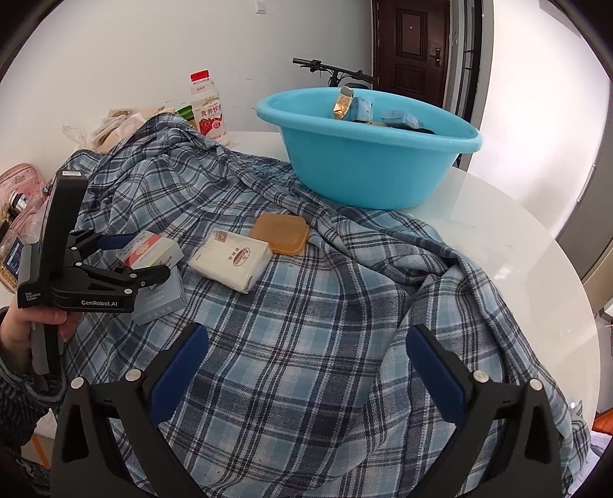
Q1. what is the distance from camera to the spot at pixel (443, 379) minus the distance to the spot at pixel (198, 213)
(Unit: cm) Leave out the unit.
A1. -23.8

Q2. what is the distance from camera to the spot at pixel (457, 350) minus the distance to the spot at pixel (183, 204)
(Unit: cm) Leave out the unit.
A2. -16.8

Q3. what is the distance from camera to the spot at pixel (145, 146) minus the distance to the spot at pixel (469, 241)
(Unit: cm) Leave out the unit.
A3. 8.8

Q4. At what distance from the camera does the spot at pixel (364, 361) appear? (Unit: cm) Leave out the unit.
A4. 17.4

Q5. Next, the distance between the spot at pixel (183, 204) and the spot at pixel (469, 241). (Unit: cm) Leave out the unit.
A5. 40.9

